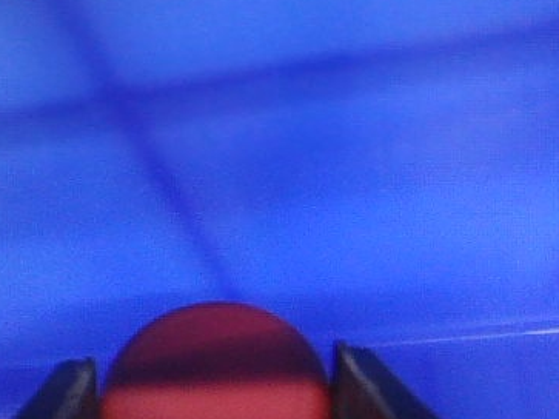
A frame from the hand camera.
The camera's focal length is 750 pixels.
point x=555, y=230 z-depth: 106 mm
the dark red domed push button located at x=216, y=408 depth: 98 mm
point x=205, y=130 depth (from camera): 71 mm
